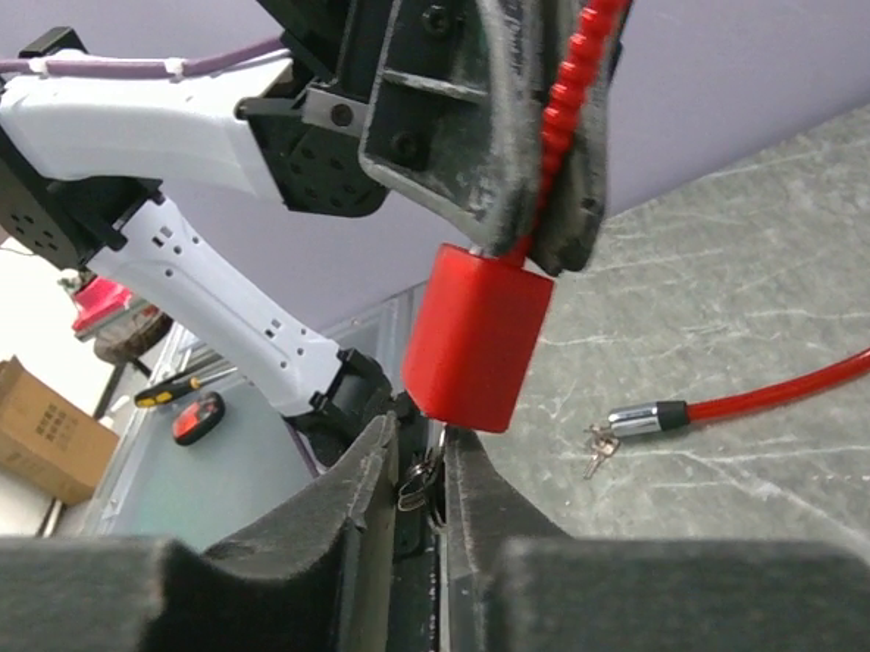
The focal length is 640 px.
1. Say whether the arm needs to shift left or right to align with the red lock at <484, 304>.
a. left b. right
b. right
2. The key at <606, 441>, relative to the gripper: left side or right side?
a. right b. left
a. right
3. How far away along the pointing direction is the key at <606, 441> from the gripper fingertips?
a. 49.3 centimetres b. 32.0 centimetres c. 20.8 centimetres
c. 20.8 centimetres
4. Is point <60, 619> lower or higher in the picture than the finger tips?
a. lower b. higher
a. lower
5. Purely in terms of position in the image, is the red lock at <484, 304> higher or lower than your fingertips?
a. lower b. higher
b. higher
